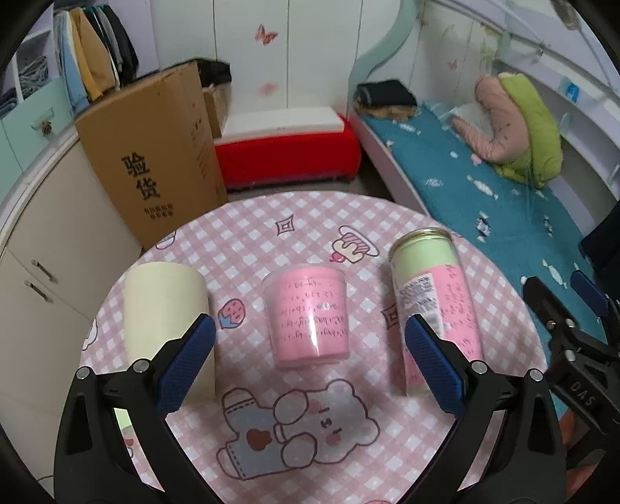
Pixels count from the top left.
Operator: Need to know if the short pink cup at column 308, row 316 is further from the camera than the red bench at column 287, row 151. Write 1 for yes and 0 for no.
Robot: 0
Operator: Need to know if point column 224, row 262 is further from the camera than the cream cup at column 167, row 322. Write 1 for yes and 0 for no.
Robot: 1
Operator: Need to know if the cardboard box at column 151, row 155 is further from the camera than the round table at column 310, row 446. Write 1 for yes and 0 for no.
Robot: 1
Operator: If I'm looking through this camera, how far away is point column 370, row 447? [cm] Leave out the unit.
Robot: 14.1
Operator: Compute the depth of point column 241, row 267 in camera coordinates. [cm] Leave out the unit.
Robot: 24.6
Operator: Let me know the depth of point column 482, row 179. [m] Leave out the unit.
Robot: 0.864
